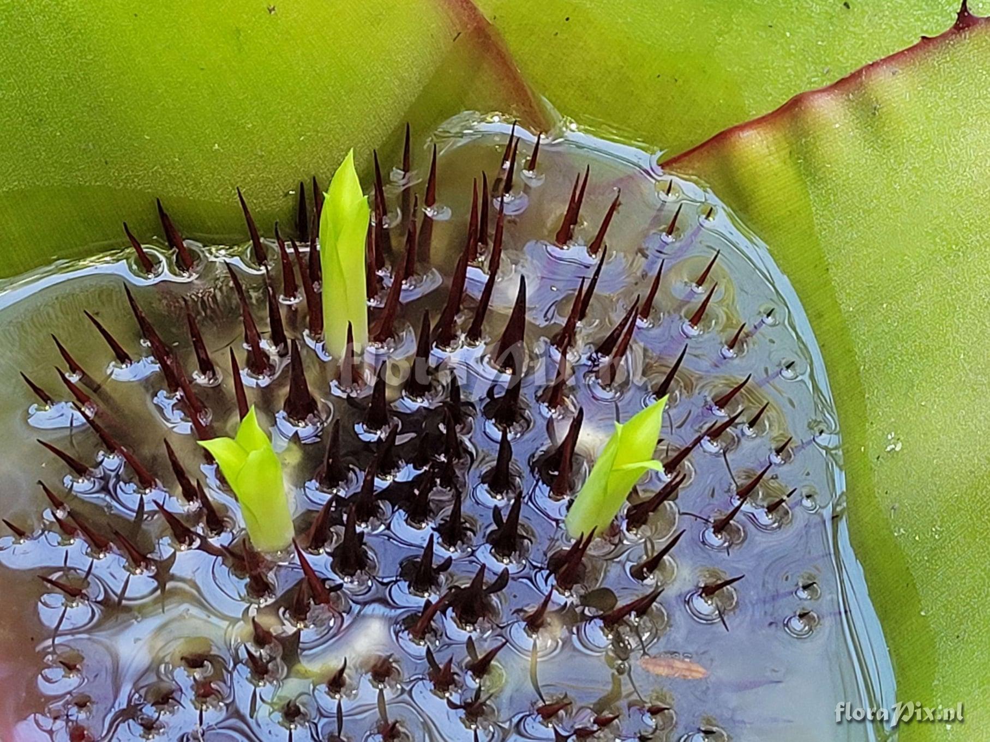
Give the depth of the lime green sprout at (343, 258) relative to the camera. Use a full sentence. Answer: In this image, the depth of the lime green sprout at (343, 258) is roughly 12.1 centimetres.
Could you tell me how long the lime green sprout at (343, 258) is in the real world? Use a full sentence. Answer: Tip to tip, the lime green sprout at (343, 258) measures about 1.8 centimetres.
